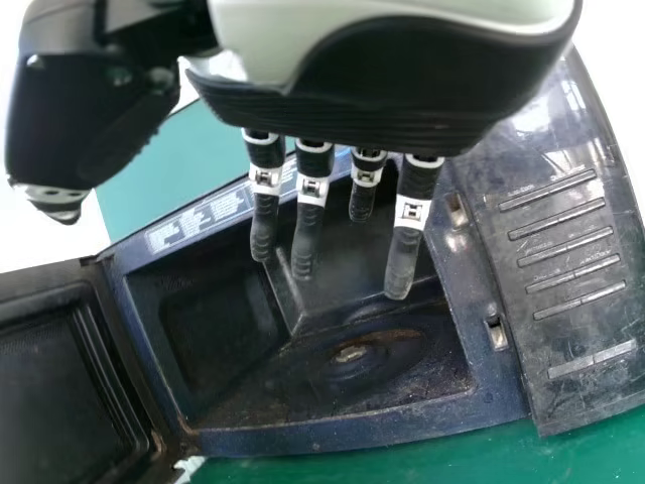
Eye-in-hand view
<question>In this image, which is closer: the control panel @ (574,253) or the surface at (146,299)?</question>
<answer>The control panel @ (574,253).</answer>
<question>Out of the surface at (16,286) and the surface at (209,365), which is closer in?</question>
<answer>The surface at (16,286).</answer>
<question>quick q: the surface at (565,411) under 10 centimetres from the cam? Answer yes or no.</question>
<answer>No.</answer>
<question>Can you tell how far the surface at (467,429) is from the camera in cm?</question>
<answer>24.1 centimetres.</answer>
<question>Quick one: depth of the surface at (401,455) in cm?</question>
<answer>25.7 centimetres.</answer>
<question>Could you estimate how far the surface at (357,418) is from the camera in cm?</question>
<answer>27.7 centimetres.</answer>
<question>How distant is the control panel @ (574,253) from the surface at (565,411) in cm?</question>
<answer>10.4 centimetres.</answer>
